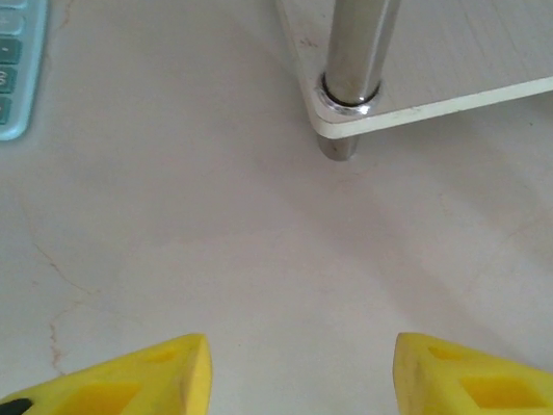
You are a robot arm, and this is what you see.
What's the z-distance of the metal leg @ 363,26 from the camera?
Somewhere near 15 cm.

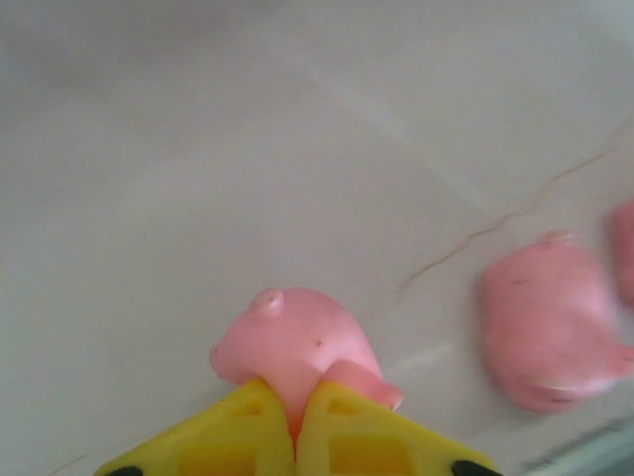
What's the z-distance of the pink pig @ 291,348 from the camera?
Somewhere near 9 cm.

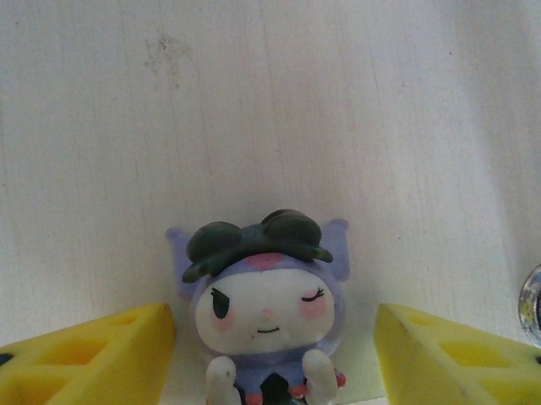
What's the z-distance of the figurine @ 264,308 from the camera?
Somewhere near 7 cm.

